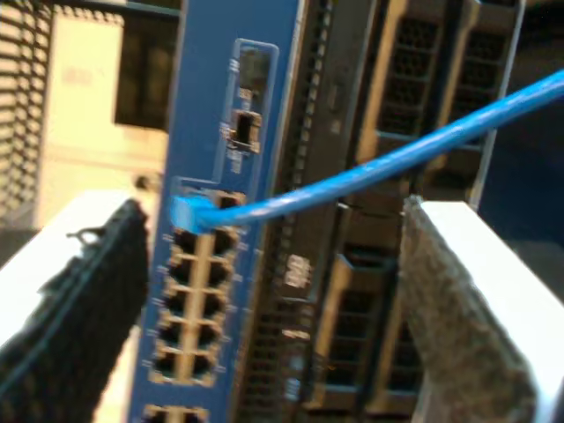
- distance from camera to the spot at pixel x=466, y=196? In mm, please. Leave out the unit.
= 204
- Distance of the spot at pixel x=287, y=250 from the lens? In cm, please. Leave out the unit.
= 22
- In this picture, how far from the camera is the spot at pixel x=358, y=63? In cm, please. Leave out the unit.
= 19
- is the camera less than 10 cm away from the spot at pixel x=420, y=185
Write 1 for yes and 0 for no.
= 0
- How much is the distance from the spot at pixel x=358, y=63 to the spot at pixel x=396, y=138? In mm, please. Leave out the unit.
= 31
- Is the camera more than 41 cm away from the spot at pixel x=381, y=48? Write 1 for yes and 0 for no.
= 0
